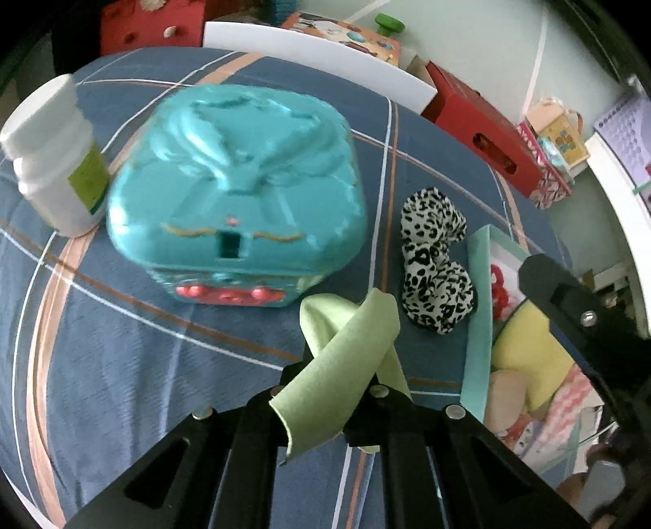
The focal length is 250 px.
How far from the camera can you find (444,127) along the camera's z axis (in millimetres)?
368

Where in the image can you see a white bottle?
(56, 159)

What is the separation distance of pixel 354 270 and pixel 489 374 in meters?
0.12

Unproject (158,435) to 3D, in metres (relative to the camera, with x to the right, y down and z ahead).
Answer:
(-0.084, 0.079, 0.088)

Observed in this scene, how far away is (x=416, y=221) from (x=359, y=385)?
0.11 meters

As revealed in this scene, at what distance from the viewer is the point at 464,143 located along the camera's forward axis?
1.256 feet

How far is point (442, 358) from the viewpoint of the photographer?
15.6 cm

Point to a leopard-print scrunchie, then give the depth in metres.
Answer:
(435, 260), 0.147 metres

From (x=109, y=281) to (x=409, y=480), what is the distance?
16.3cm

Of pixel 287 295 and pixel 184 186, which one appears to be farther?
pixel 287 295

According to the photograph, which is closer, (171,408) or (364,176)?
(171,408)

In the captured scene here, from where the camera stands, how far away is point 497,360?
150mm

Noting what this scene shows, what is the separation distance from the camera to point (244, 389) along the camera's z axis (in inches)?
4.46

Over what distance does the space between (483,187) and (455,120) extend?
0.20 metres

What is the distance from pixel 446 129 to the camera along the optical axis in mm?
370

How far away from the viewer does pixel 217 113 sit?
0.202 feet

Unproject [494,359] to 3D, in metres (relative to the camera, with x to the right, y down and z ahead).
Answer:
(0.133, 0.062, 0.154)

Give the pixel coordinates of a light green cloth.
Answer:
(346,374)

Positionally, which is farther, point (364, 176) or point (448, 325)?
point (364, 176)

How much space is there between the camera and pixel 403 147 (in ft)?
0.75

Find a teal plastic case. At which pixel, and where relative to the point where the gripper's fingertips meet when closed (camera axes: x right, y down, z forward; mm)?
[240,195], offset (-21, -56, -73)
